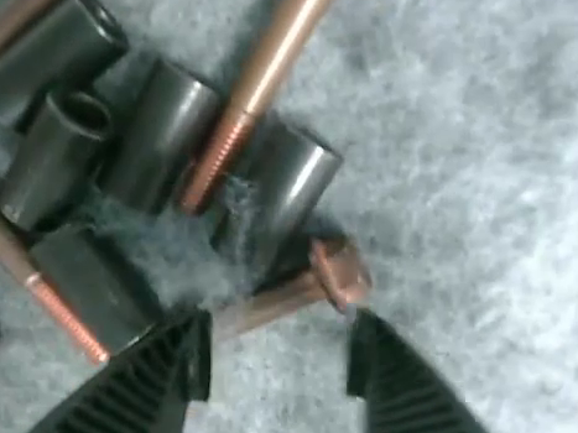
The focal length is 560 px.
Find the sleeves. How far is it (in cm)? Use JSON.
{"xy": [161, 135], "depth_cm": 12.6}
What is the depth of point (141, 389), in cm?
10.2
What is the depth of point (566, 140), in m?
0.121
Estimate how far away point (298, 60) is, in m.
0.128
